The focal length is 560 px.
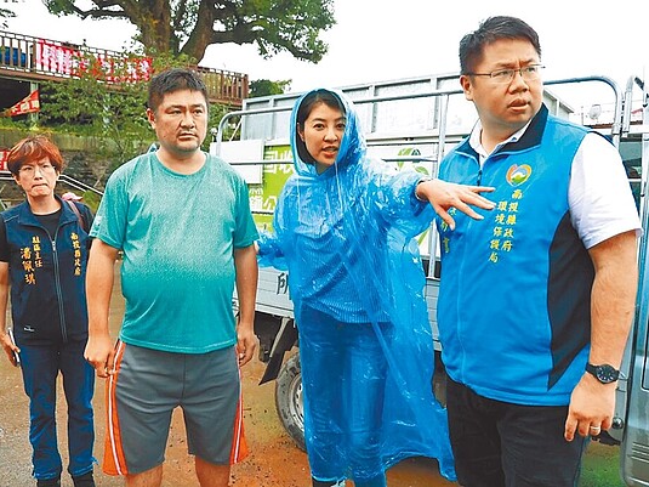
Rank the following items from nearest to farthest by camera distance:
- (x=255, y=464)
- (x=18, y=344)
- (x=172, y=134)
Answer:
(x=172, y=134), (x=18, y=344), (x=255, y=464)

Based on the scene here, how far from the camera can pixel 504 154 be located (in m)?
1.47

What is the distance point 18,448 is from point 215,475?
1.72 m

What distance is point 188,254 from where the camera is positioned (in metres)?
1.83

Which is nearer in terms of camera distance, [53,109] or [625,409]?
[625,409]

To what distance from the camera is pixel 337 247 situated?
6.57 feet

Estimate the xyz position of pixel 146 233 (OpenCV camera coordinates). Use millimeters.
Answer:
(-581, -32, 1821)

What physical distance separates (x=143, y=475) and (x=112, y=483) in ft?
3.20

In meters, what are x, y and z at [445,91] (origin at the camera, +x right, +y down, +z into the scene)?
(0.52, -0.65, 2.42)

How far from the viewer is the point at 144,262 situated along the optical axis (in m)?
1.81

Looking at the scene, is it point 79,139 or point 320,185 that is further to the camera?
point 79,139

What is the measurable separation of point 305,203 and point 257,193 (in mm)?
2768

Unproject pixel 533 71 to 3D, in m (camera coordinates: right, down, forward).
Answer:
(0.53, -0.44, 1.43)

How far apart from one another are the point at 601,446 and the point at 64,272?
3.07m

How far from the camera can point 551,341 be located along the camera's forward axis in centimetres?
138

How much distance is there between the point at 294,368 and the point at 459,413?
59.5 inches

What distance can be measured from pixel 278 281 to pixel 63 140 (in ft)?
33.4

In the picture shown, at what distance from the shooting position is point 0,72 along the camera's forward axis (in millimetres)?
12159

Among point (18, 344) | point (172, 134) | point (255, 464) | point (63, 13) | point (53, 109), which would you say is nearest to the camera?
point (172, 134)

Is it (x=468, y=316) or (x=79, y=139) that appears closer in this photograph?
(x=468, y=316)

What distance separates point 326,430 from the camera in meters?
2.18

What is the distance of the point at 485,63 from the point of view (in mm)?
1448

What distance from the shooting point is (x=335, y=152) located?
6.55 feet
